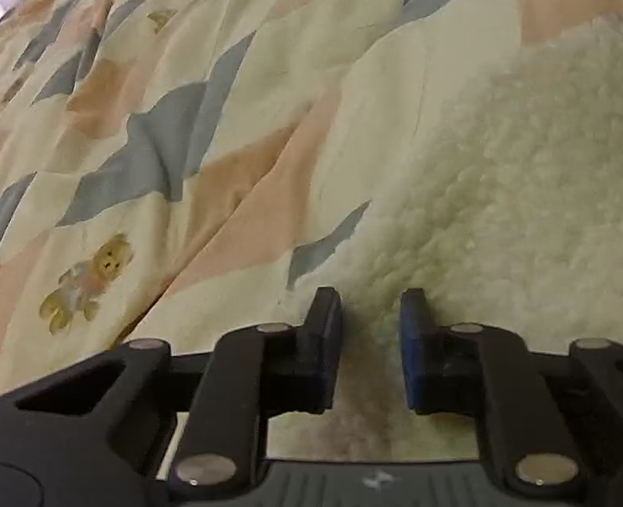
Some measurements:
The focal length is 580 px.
* **point [519, 387] depth value:** 85 millimeters
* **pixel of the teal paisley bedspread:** Not in frame
